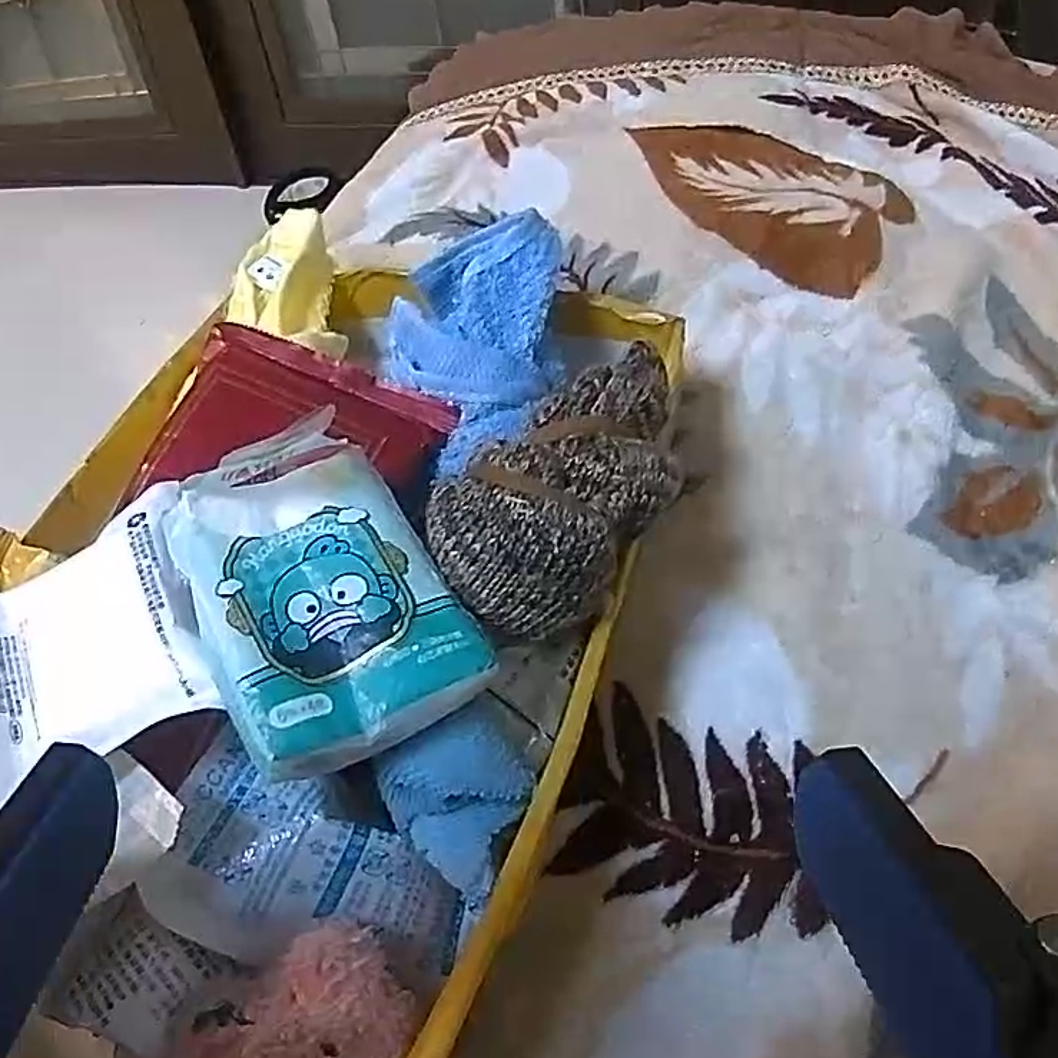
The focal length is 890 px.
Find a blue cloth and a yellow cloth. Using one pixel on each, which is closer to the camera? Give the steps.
Blue cloth: at (454, 788), depth ≈ 19.0 cm
Yellow cloth: at (279, 291), depth ≈ 31.0 cm
Compare the depths: 19.0 < 31.0
Closer: blue cloth
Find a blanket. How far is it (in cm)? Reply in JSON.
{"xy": [995, 530], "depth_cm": 26.0}
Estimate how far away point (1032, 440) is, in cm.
27.8
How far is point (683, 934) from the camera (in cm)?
20.1
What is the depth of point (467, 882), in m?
0.185
